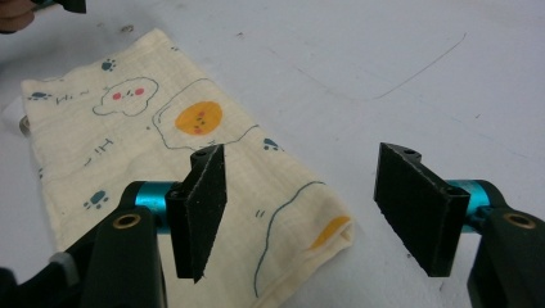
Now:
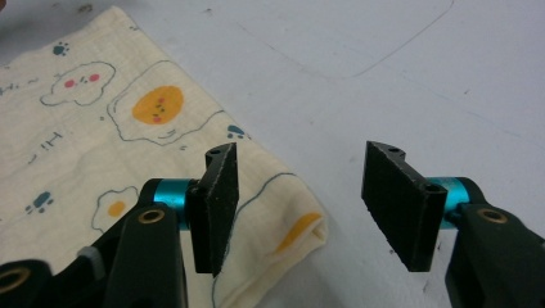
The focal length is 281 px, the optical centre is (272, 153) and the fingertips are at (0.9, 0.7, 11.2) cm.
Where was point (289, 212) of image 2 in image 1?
[321, 215]
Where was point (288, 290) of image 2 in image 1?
[319, 284]
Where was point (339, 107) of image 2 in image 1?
[362, 125]
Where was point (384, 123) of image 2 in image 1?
[403, 142]
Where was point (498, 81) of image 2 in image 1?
[506, 108]
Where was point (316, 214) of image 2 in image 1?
[346, 218]
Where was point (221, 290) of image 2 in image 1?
[262, 280]
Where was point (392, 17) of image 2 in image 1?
[408, 46]
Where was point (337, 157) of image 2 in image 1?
[361, 169]
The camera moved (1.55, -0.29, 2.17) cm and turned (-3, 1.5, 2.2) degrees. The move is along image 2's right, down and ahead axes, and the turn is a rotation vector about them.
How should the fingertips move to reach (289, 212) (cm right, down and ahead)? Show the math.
Match in image 1: (321, 215)
Lens distortion: small
Without the rotation = (321, 215) rotated by (3, -1.5, -2.2) degrees = (315, 198)
Shift in x = 315 - 289 = 26 px
Pixels from centre = 315 - 272 = 43 px
Depth = (focal length * move right - pixels from centre * move ahead) / shift = (281 * 1.55 - 43 * 2.17) / 26 = (435.55 - 93.31) / 26 = 342.24 / 26 = 13.2 cm
Right of the camera = (x - centre x) * depth / focal length = (289 - 272) * 13.2 / 281 = 0.8 cm
Down from the camera = (y - centre y) * depth / focal length = (212 - 153) * 13.2 / 281 = 2.8 cm
From the fingertips = (right, down, depth) - fingertips = (0.8, 2.8, 13.2) - (0.9, 0.7, 11.2) = (-0.1, 2.1, 2.0) cm
If I closed now, would that point be between the fingertips? no
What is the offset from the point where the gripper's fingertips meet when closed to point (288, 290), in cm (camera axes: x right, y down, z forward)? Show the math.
Match in image 1: (319, 284)
Lens distortion: small
Without the rotation = (319, 284) rotated by (3, -1.5, -2.2) degrees = (315, 264)
Shift in x = 315 - 288 = 27 px
Pixels from centre = 315 - 272 = 43 px
Depth = (focal length * move right - pixels from centre * move ahead) / shift = (281 * 1.55 - 43 * 2.17) / 27 = (435.55 - 93.31) / 27 = 342.24 / 27 = 12.7 cm
Right of the camera = (x - centre x) * depth / focal length = (288 - 272) * 12.7 / 281 = 0.7 cm
Down from the camera = (y - centre y) * depth / focal length = (290 - 153) * 12.7 / 281 = 6.2 cm
From the fingertips = (right, down, depth) - fingertips = (0.7, 6.2, 12.7) - (0.9, 0.7, 11.2) = (-0.2, 5.5, 1.5) cm
If I closed now, would that point be between the fingertips? no
